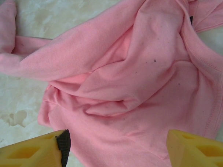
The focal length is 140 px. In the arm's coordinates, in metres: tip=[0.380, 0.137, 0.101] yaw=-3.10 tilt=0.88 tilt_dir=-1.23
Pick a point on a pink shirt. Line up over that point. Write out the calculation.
Pink shirt: at (132, 77)
Where the gripper would land: (142, 137)
Offset right in the image ≈ -0.004 m
Offset up in the image ≈ 0.069 m
Image right, in the arm's axes = (cos(yaw), sin(yaw)) = (cos(-3.10), sin(-3.10)) = (-0.999, -0.042)
Image up, in the arm's axes = (-sin(yaw), cos(yaw)) = (0.042, -0.999)
Move = offset right * image right + offset up * image up = -0.004 * (-0.999, -0.042) + 0.069 * (0.042, -0.999) = (0.007, -0.069) m
Goal = tip + move = (0.380, 0.137) + (0.007, -0.069) = (0.387, 0.068) m
Length of the move = sqrt(0.007^2 + (-0.069)^2) = 0.069 m
Lined up before moving (within 0.02 m)? 0.069 >= 0.02, so no
